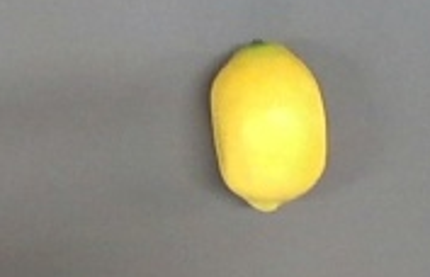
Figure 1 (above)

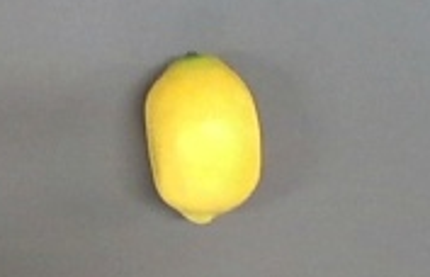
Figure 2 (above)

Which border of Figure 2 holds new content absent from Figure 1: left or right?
right
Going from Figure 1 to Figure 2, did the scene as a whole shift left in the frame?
yes
